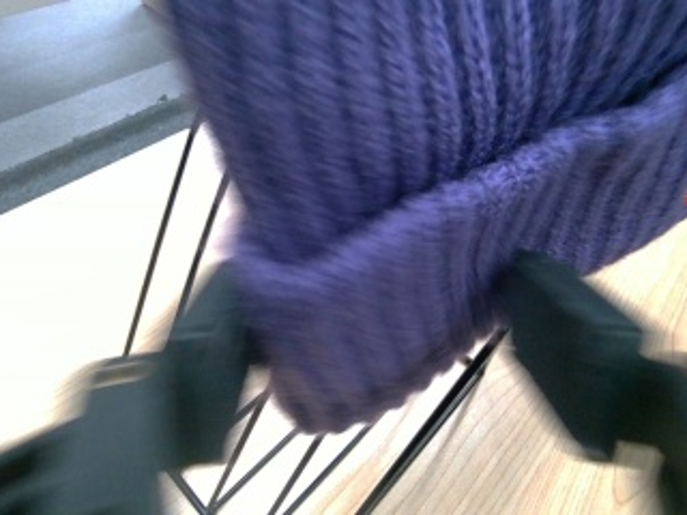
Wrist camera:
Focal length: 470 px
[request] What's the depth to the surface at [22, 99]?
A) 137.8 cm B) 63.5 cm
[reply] A
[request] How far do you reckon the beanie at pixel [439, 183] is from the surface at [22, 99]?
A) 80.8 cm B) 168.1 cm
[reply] B
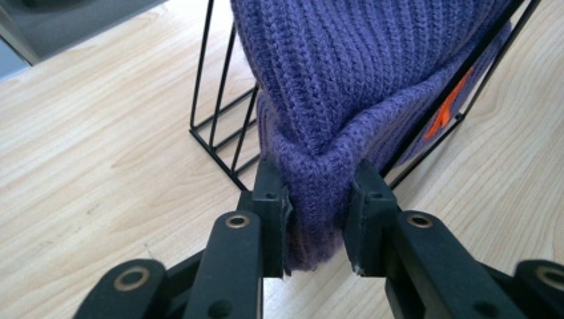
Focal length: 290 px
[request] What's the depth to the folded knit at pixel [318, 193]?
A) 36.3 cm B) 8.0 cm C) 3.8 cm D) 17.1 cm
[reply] B
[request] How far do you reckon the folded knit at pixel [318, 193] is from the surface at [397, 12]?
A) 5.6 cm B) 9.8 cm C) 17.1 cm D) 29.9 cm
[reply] A
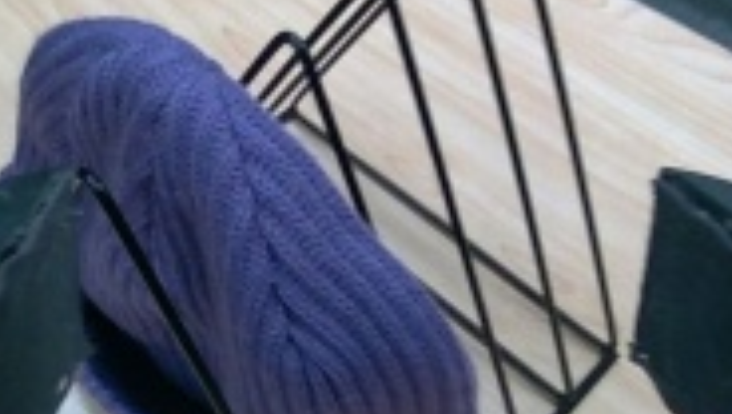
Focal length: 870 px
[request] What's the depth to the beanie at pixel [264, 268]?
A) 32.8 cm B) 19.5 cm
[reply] B
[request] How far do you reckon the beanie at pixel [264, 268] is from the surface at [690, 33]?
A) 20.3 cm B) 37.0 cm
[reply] B
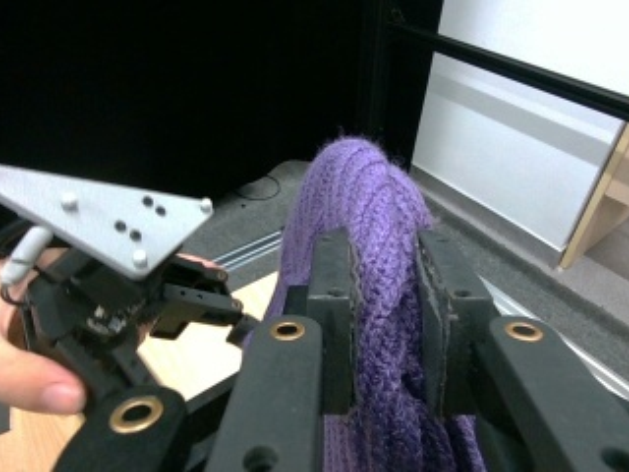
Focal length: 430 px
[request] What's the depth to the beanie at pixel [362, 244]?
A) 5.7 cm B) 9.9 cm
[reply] B
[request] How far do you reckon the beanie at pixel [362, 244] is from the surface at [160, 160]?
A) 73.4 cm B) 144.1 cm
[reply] B
